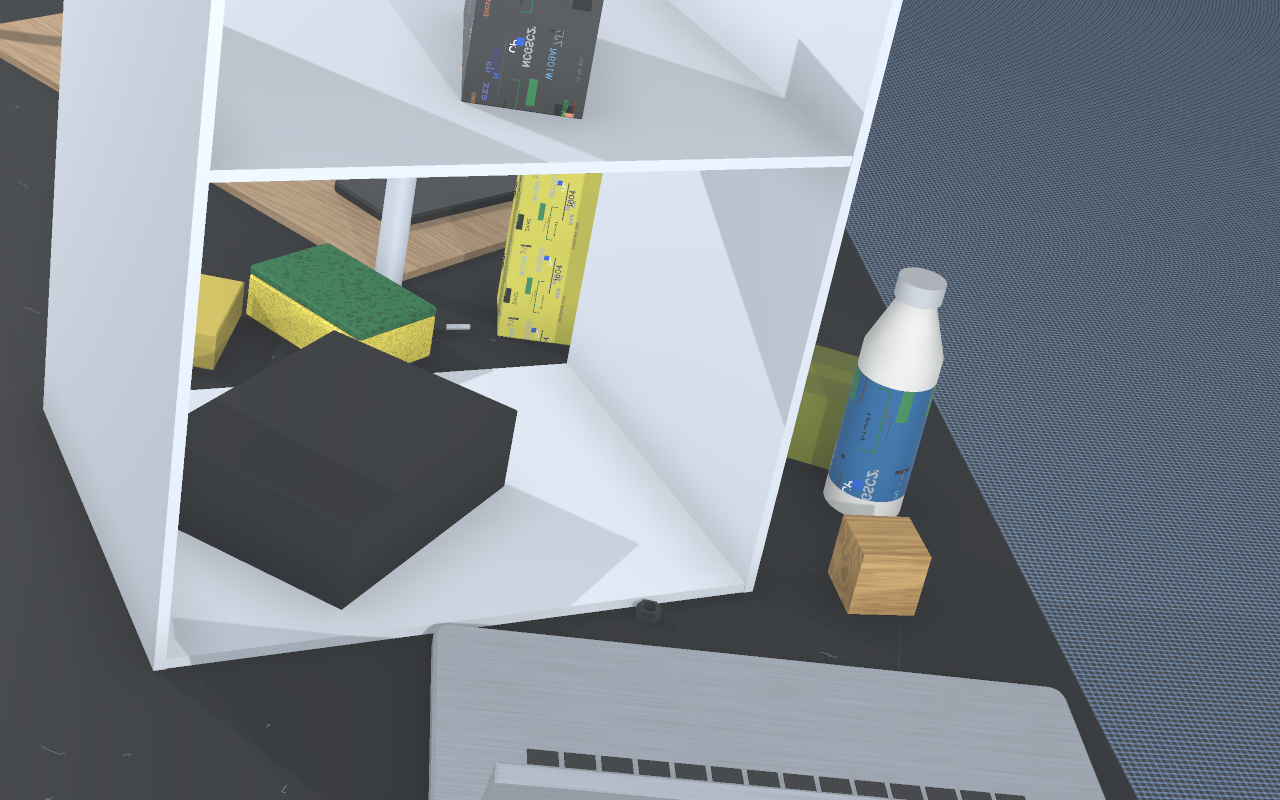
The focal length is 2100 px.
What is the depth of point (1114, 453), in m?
3.402
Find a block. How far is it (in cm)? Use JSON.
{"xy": [879, 565], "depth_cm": 122.4}
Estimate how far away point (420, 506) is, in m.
1.179
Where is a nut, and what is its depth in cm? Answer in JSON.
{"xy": [648, 611], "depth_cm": 119.0}
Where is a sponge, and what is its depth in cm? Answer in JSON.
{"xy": [338, 303], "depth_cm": 137.5}
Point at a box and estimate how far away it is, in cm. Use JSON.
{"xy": [339, 465], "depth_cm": 116.2}
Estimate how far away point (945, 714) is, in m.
1.148
